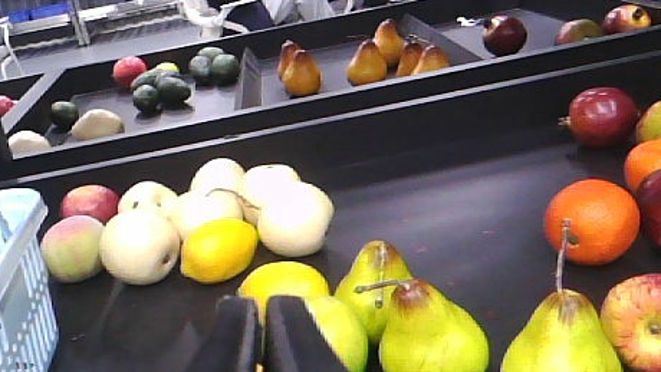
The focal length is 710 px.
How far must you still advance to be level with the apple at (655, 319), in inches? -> 11.9 in
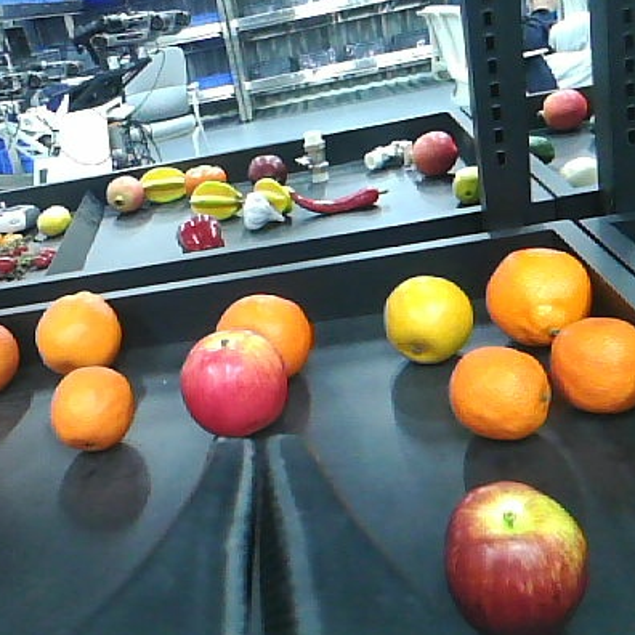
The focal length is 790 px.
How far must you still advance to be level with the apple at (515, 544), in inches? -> 9.2 in
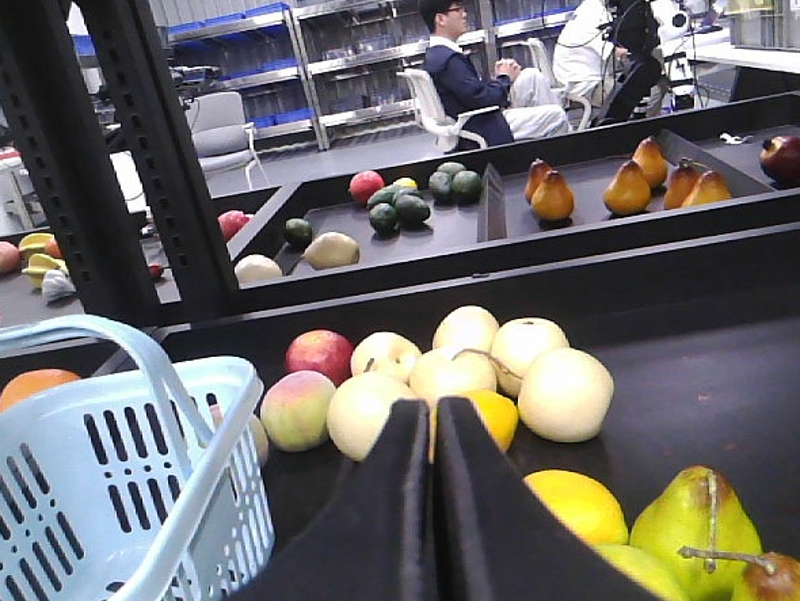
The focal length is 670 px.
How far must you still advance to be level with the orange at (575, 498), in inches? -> 10.2 in
